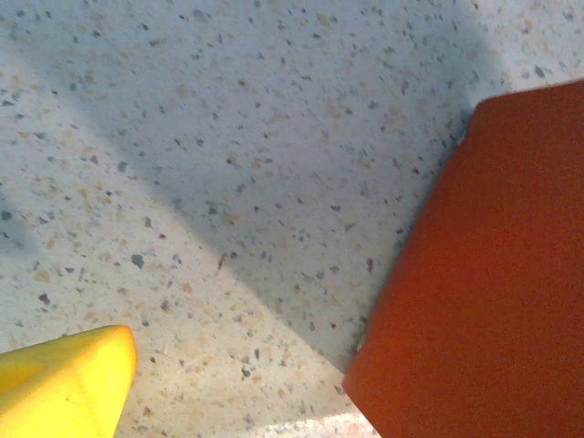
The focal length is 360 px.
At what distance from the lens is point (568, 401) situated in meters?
0.061

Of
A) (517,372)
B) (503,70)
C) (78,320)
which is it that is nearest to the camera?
(517,372)

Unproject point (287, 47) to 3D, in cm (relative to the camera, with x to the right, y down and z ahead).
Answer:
(-0.1, -5.6, 11.7)

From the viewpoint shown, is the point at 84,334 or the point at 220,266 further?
the point at 220,266

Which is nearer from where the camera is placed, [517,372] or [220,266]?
[517,372]

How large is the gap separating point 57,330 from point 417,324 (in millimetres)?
102

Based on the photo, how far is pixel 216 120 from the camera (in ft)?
0.367

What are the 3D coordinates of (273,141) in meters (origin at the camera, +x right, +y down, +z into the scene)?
(-0.006, -0.025, 0.114)

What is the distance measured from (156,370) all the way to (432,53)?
0.139m

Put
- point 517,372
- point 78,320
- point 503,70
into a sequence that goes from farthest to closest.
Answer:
point 503,70 → point 78,320 → point 517,372

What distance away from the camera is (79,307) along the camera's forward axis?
103 millimetres

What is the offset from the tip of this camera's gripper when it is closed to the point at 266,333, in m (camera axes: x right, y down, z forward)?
(-0.009, 0.002, 0.018)

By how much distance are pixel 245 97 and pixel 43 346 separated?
0.281 feet

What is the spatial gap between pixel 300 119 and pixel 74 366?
0.295 ft

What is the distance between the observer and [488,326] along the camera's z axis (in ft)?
0.254

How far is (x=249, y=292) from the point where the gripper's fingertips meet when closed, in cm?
2.6

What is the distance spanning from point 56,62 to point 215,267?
0.078 meters

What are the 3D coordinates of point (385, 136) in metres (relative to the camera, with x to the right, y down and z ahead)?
(0.032, -0.028, 0.120)

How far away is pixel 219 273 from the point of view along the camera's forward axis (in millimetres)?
110

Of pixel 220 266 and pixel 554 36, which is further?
pixel 554 36

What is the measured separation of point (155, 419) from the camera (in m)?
0.105

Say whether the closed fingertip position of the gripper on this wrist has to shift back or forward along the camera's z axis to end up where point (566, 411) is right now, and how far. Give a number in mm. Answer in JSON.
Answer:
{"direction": "back", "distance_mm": 32}

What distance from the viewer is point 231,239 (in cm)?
11.1

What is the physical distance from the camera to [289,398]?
112 millimetres

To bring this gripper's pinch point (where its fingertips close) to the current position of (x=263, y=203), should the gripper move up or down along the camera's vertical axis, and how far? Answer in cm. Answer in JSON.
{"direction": "up", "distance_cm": 3.9}

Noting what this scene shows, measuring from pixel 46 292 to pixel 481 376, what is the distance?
0.115 meters

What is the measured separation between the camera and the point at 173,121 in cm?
11.0
